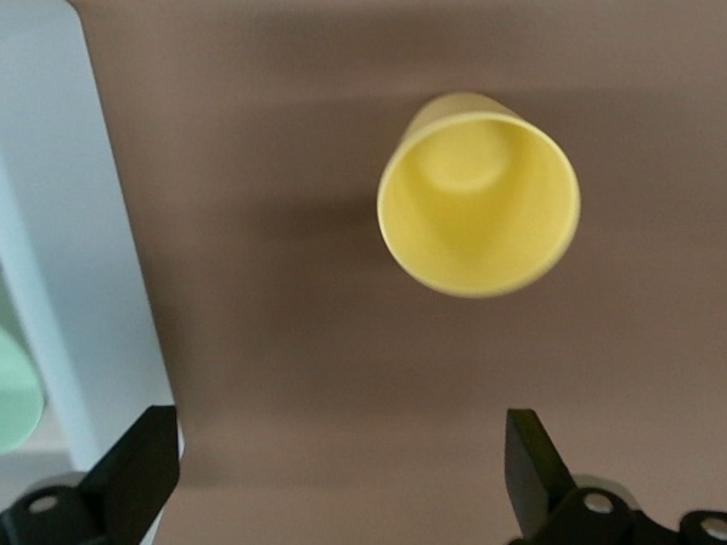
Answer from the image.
side-to-side offset of the yellow cup at x=479, y=192 from fingertips
Measure in cm.
6.2 cm to the right
Along the approach axis, how far is the yellow cup at x=479, y=192 ahead of the jaws? Measure in cm.
13.2 cm
In the eye-in-hand camera, how far vertically is the yellow cup at x=479, y=192 from the gripper's approach line? Measure in cm.
5.8 cm up
